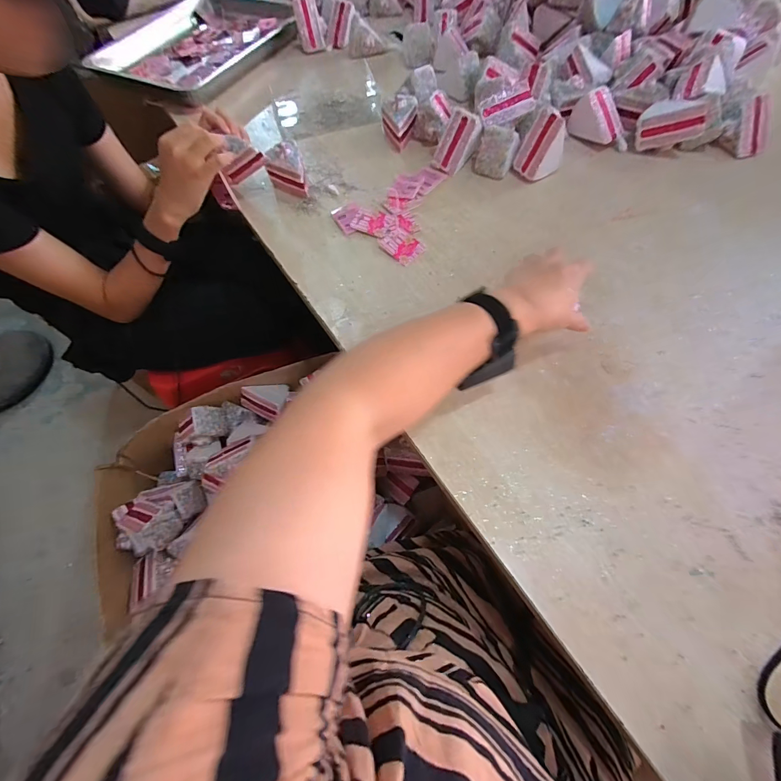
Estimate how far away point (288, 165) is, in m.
0.58
